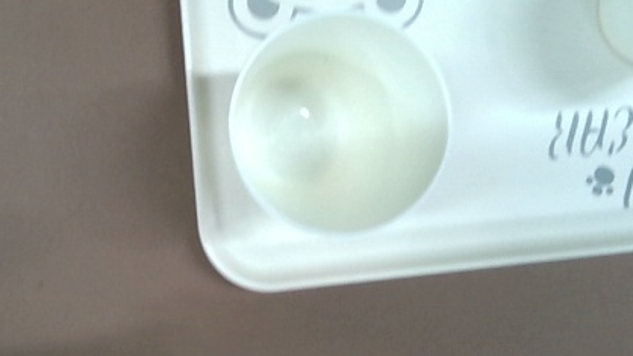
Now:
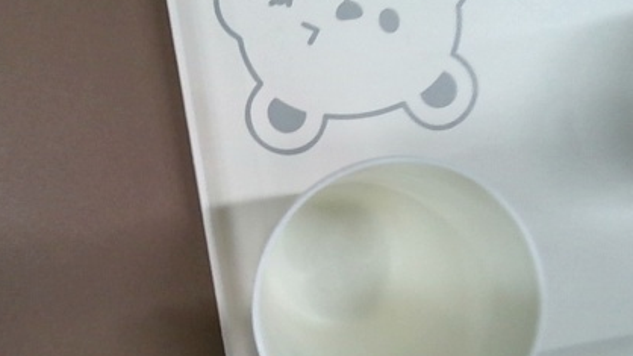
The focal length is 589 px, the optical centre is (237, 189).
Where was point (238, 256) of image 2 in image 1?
[213, 120]
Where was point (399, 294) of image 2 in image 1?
[343, 165]
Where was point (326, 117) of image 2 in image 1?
[295, 10]
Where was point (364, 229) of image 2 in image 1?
[319, 107]
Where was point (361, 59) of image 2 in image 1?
out of view
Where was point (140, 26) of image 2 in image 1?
out of view
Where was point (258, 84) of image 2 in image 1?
out of view
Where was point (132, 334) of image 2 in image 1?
[117, 177]
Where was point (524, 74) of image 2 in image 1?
out of view
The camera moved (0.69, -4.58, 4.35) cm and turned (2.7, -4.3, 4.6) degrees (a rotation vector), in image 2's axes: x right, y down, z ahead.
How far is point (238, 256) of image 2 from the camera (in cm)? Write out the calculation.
Match in image 1: (213, 120)
Lens distortion: small
With the camera's turn undone = (213, 120) rotated by (-2.7, 4.3, -4.6) degrees = (253, 148)
Parallax in y = 148 - 256 = -108 px
Pixels from centre = 148 - 189 = -41 px
Depth = (focal length * move down - pixels from centre * move ahead) / parallax = (589 * (-4.58) - (-41) * 4.35) / (-108) = (-2697.62 - (-178.35)) / (-108) = -2519.27 / (-108) = 23.3 cm
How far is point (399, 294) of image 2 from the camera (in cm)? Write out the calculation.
Match in image 1: (343, 165)
Lens distortion: small
With the camera's turn undone = (343, 165) rotated by (-2.7, 4.3, -4.6) degrees = (388, 182)
Parallax in y = 182 - 294 = -112 px
Pixels from centre = 182 - 189 = -7 px
Depth = (focal length * move down - pixels from centre * move ahead) / parallax = (589 * (-4.58) - (-7) * 4.35) / (-112) = (-2697.62 - (-30.45)) / (-112) = -2667.17 / (-112) = 23.8 cm
